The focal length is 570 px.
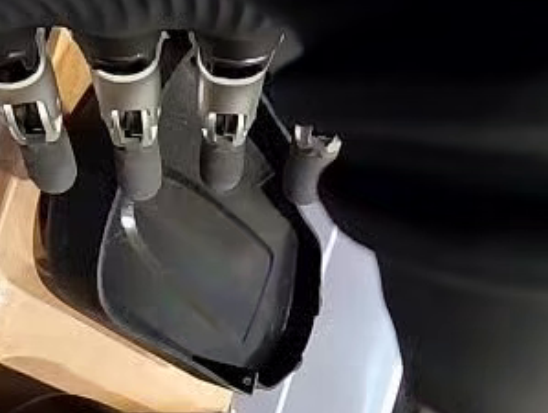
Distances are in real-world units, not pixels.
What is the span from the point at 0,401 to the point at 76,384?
4.8 centimetres

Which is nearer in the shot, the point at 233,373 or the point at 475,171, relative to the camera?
the point at 475,171

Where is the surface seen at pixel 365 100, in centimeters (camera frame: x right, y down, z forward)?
(0.8, -1.0, 6.1)

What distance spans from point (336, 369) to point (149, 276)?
25.3 cm

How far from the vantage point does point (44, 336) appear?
25.6cm

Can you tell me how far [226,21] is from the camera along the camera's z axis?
91 millimetres

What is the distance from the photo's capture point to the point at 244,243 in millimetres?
406

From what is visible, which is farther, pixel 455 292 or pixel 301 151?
pixel 301 151

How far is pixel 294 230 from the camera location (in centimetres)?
45.9

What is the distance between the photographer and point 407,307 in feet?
0.217

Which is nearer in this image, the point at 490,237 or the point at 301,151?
the point at 490,237

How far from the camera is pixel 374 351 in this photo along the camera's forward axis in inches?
20.08

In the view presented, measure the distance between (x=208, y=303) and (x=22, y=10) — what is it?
29.6cm

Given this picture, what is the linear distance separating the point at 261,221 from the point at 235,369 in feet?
0.389

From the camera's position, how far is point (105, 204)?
0.741 feet

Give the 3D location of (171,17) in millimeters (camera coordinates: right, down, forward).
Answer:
(-15, -27, 88)

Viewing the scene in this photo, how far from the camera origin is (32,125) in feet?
0.464

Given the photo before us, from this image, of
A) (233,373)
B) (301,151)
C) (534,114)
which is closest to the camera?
(534,114)

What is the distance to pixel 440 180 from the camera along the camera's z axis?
6.0 centimetres

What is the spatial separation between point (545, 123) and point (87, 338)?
0.268m

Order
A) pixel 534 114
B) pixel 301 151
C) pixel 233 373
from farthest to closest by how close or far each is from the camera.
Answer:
pixel 233 373 > pixel 301 151 > pixel 534 114

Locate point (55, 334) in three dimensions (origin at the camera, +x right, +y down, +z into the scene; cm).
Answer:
(-10.6, 6.2, 26.2)
